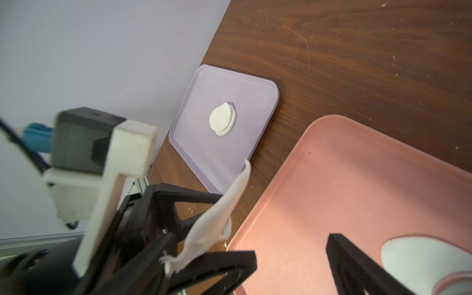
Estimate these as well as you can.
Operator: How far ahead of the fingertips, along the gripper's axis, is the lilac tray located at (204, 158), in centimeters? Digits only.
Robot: 26.0
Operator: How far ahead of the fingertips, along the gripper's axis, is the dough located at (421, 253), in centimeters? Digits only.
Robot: 3.1
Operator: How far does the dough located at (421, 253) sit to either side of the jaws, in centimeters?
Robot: 15.8 right
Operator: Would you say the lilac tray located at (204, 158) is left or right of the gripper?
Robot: left
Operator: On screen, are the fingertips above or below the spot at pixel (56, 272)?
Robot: above
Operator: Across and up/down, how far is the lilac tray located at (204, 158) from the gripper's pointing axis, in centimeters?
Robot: 9.0 left, 9.3 down
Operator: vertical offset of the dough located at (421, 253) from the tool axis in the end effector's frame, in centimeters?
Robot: 5.4 down
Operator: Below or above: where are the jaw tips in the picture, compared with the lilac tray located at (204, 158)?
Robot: below
